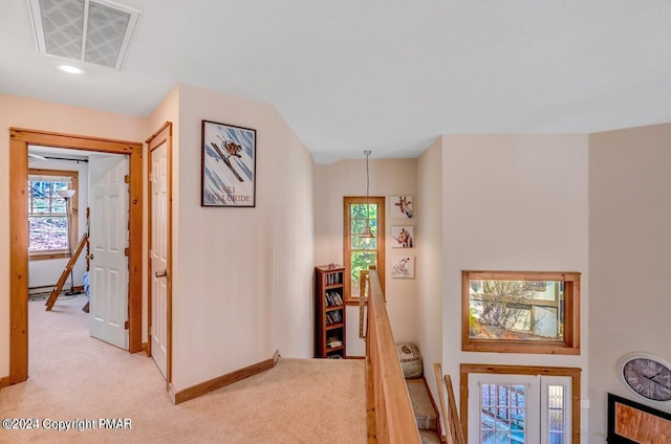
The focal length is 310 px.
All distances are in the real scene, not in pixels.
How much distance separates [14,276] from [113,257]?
72 cm

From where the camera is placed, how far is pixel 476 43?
1.78 metres

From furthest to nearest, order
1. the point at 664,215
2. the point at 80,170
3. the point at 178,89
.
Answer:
the point at 80,170
the point at 664,215
the point at 178,89

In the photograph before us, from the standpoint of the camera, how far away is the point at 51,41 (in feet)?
5.49

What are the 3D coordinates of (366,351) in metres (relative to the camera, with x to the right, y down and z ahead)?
(0.29, 1.21, 2.88)

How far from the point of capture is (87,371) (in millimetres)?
2580

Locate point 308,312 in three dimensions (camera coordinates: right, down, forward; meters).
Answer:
(-0.40, 1.37, 4.68)

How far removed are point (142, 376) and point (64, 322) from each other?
85.7 inches

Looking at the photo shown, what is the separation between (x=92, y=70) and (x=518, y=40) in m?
2.64

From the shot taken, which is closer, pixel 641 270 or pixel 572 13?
pixel 572 13

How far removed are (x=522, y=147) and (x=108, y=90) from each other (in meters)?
4.29

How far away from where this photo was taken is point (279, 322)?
2.95 meters

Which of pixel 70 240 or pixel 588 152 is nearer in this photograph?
pixel 588 152

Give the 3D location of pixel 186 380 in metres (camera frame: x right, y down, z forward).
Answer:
(-1.06, 1.13, 2.19)

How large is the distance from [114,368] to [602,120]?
5.28 meters

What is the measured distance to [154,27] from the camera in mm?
1581

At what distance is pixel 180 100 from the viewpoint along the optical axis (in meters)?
2.20

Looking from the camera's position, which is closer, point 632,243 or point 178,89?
point 178,89

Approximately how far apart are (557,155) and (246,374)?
4205 millimetres

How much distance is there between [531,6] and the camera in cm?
147

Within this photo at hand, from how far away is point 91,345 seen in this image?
310 cm

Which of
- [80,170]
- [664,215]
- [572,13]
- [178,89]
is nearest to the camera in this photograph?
[572,13]

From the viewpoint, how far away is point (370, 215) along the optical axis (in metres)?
5.70
